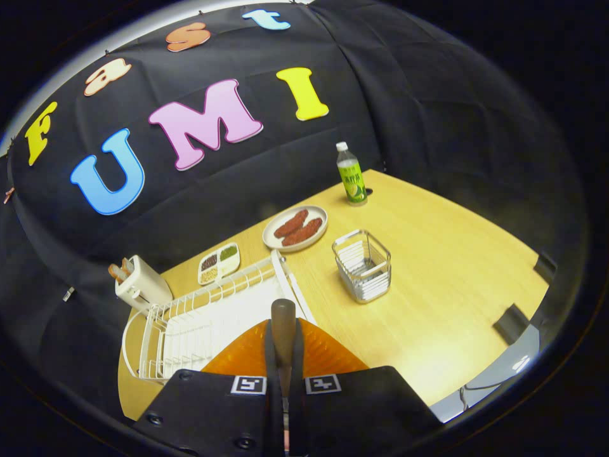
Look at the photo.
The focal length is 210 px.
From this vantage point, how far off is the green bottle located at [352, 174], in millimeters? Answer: 508 mm
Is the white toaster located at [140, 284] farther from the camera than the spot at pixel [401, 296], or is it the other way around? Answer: The white toaster located at [140, 284]
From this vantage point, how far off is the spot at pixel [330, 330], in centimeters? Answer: 31.0 cm
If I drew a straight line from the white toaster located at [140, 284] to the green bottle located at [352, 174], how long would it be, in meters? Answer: 0.652 m
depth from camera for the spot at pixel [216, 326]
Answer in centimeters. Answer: 37.6 cm
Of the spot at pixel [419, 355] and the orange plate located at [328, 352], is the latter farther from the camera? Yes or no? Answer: No
